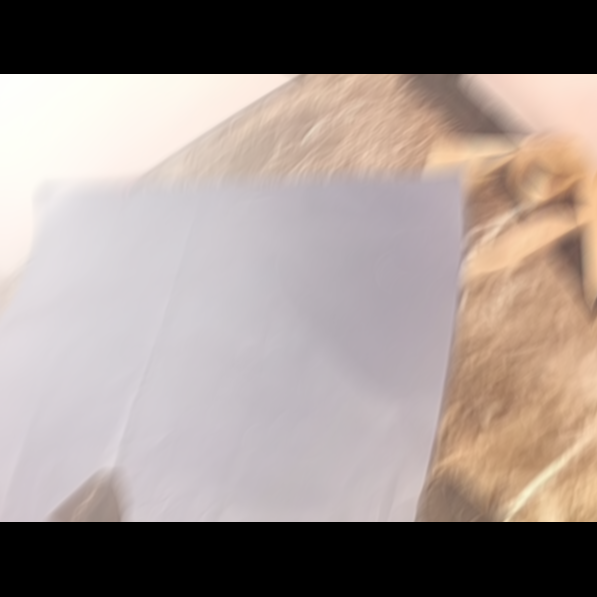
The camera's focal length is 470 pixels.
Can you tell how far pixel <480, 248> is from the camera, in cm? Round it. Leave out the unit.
34

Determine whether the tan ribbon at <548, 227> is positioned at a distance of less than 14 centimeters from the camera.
no

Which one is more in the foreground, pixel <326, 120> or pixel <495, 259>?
pixel <495, 259>

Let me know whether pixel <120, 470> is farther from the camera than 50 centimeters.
no

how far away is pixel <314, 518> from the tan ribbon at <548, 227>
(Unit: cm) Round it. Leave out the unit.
28

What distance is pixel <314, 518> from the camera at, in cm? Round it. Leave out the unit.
31

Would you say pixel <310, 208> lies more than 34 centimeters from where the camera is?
yes

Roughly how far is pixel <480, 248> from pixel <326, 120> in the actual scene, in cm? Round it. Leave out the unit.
22

